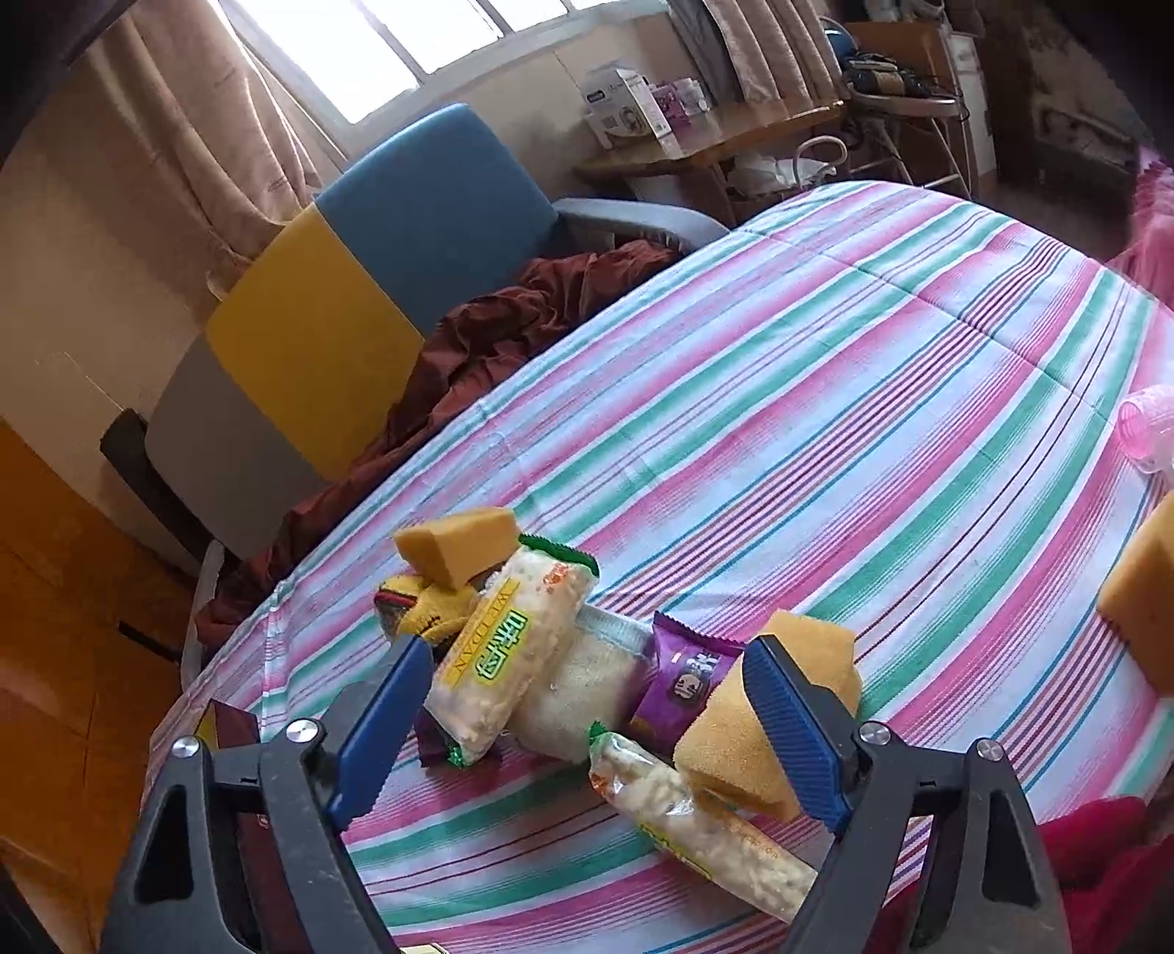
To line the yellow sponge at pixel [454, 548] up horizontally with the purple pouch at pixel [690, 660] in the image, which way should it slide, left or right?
right
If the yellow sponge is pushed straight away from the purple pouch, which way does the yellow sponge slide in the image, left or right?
left
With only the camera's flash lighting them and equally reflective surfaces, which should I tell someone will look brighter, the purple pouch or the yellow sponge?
the purple pouch
